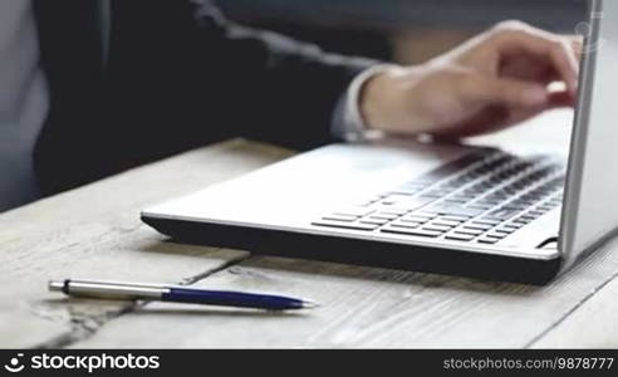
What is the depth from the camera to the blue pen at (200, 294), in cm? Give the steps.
Edge pixels: (48, 286), (319, 304)
Physical span across the line of sight: about 14.0 cm
Span in pixels = sqrt((319 - 48)^2 + (304 - 286)^2) = 272 px
Focal length: about 2580 px
Distance = focal length * physical span / span in pixels = 2580 * 14.0 / 272 = 132.8 cm
